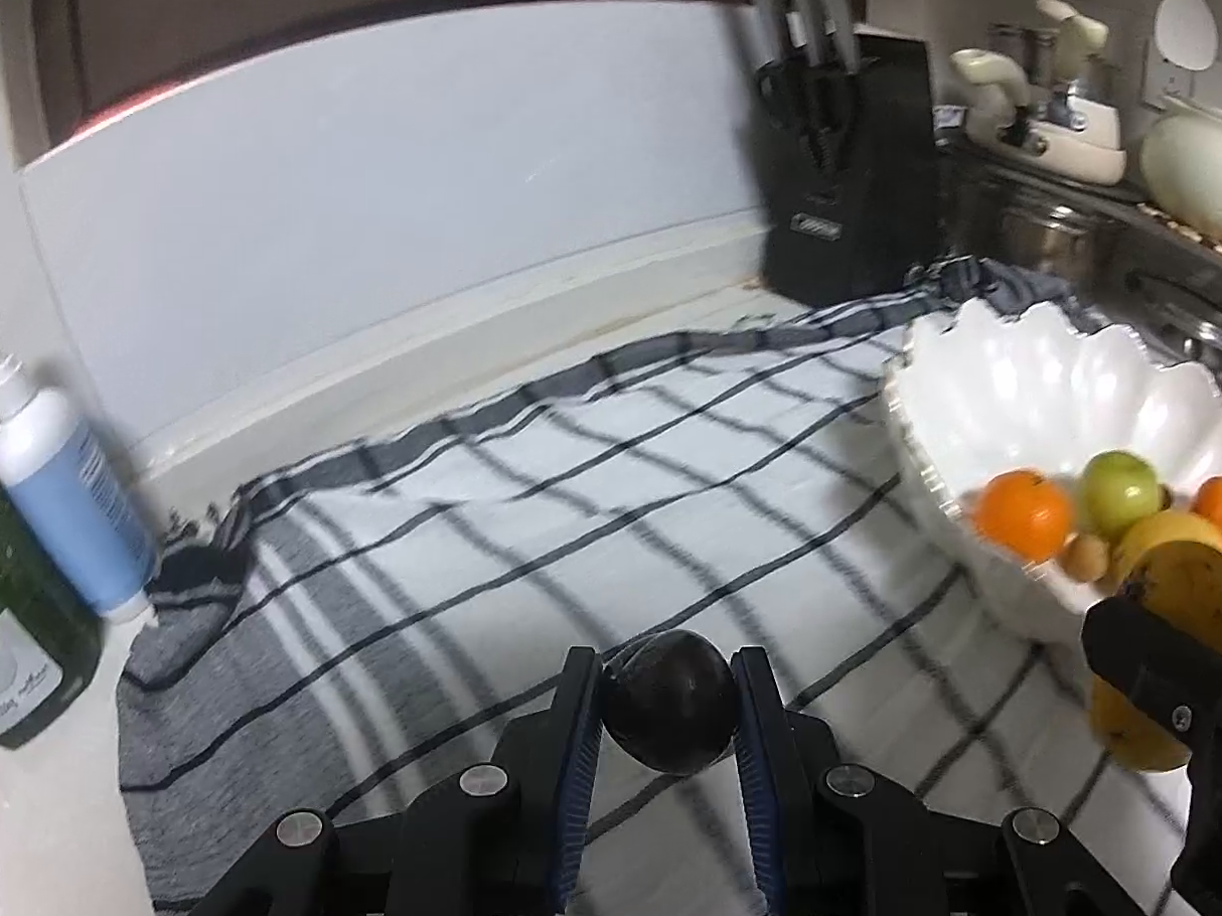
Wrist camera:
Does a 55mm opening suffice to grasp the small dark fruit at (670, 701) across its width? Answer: yes
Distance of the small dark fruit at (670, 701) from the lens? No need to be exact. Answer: 0.11m
